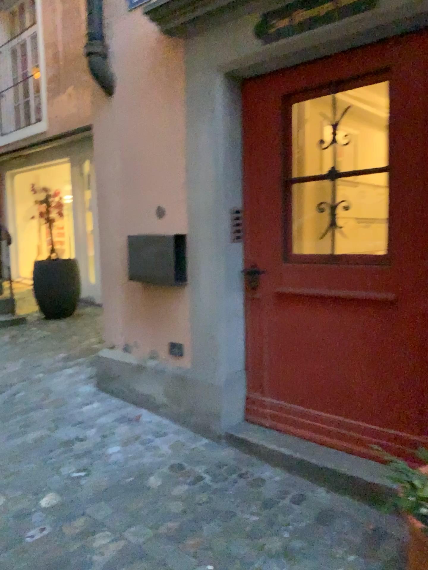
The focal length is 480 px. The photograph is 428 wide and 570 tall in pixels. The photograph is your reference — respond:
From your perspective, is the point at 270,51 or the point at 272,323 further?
the point at 272,323

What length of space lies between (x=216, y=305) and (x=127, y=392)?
3.18 feet

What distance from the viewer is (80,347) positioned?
4.16 meters

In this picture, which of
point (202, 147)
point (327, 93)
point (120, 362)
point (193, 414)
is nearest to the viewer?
point (327, 93)

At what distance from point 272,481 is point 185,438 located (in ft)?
1.95

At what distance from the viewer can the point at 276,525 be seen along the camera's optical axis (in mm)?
1915

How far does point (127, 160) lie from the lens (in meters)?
2.97

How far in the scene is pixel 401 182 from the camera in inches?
80.0

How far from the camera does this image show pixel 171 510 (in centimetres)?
200

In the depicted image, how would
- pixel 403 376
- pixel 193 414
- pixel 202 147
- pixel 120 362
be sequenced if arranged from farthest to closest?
pixel 120 362 → pixel 193 414 → pixel 202 147 → pixel 403 376

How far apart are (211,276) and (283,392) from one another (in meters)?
0.74

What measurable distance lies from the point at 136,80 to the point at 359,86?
4.46 feet

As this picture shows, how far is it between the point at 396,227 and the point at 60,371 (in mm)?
2637

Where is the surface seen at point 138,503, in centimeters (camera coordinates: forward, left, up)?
(204, 32, -96)

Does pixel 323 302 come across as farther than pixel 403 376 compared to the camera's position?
Yes

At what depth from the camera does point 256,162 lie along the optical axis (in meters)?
2.56

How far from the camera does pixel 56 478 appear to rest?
86.8 inches

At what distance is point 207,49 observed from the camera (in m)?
2.47

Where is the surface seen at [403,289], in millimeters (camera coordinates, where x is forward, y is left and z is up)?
(2076, -832, -47)

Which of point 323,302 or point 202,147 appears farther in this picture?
point 202,147

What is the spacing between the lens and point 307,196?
3756 millimetres

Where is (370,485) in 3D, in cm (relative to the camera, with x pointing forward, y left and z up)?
(206, -68, -90)

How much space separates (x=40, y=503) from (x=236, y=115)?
6.95 ft
